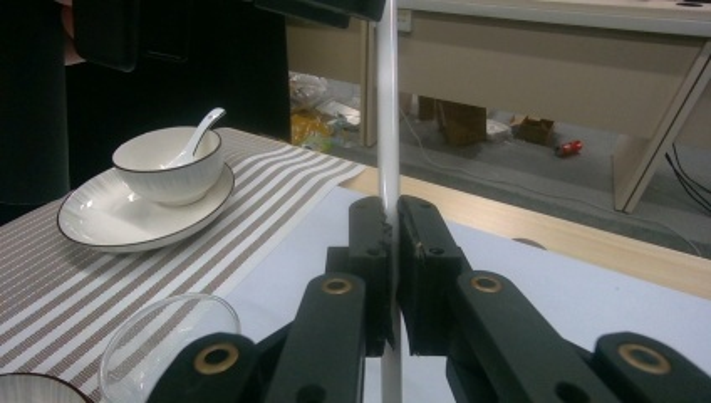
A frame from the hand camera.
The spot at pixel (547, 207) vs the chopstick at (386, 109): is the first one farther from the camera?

yes

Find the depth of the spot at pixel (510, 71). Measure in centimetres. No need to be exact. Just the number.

145

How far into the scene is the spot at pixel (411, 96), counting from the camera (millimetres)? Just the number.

2261

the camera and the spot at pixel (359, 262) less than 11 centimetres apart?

yes

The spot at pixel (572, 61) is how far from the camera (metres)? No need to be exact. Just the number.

1.33

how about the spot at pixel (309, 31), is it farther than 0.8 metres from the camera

yes

